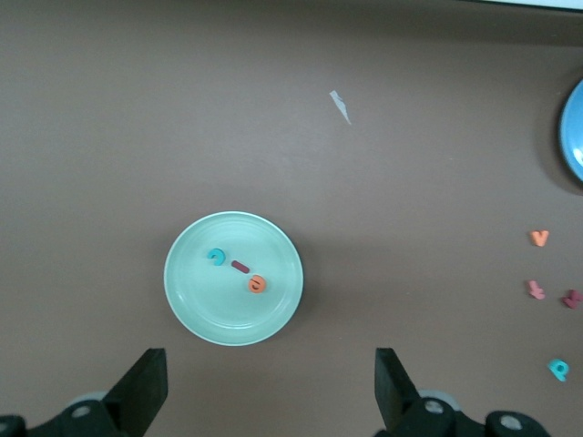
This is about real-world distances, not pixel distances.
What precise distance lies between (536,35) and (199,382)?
72.2 cm

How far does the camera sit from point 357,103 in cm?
51.0

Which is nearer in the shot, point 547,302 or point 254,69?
point 254,69

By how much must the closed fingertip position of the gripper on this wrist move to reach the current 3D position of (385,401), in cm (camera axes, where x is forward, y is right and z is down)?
(-3.1, 4.5, 0.5)

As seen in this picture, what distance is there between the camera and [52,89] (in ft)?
1.619

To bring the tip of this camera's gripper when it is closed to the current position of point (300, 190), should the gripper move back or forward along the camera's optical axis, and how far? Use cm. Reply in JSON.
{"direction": "forward", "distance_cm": 35.6}

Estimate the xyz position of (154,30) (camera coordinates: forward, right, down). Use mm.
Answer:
(490, -196, -269)

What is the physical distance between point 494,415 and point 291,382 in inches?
19.46

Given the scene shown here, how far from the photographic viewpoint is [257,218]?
50.0 cm

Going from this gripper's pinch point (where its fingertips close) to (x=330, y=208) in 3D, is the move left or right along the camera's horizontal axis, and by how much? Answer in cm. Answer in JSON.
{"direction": "right", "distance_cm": 6.4}

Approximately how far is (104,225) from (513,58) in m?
0.647

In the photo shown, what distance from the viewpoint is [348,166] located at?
1.703 feet

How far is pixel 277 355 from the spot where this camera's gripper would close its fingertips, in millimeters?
407

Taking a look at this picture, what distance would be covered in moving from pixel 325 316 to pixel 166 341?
24.7 centimetres

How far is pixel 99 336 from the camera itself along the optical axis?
0.532m

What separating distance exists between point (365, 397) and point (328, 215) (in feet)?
0.973

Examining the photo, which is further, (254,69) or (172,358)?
(172,358)

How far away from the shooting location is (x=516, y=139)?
20.59 inches

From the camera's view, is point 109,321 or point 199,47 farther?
point 109,321

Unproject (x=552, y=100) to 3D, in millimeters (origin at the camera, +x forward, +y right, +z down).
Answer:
(519, 383, -181)

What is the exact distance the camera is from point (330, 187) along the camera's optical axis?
20.52 inches

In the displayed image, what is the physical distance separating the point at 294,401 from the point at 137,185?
408 mm

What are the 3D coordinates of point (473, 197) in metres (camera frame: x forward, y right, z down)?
(0.530, 0.270, -0.038)

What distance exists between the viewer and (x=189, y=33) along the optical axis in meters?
0.492

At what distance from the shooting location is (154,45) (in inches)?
19.37
